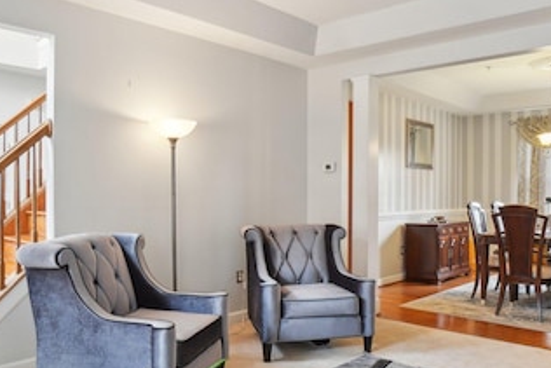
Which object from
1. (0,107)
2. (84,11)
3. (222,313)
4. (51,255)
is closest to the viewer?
(51,255)

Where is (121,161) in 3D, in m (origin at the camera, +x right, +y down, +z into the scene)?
(-1.11, -0.16, 3.90)

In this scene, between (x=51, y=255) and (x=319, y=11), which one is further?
(x=319, y=11)

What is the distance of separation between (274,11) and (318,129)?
1.31 metres

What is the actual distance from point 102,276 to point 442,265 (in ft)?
16.0

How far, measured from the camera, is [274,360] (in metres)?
3.64

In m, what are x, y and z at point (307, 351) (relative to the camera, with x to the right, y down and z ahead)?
(0.24, 1.24, 3.86)

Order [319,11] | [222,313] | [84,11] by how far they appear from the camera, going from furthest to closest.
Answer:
[319,11] > [84,11] > [222,313]

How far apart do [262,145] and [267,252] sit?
118 cm

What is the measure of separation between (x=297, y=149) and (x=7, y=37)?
3.47m

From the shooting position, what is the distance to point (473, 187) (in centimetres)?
850

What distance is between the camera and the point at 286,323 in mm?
3673

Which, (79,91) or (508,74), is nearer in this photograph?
(79,91)

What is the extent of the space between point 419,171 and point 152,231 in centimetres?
449

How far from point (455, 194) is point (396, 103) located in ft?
7.01

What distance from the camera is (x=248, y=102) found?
486 cm

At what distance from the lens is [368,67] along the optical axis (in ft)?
16.6

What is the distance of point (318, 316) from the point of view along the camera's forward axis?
12.2 ft

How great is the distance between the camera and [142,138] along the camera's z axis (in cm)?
403

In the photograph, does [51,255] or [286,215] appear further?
[286,215]

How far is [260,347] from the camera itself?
3918 mm

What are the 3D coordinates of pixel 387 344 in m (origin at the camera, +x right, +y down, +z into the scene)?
(0.86, 1.23, 4.02)

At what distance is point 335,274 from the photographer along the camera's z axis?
4.19 m
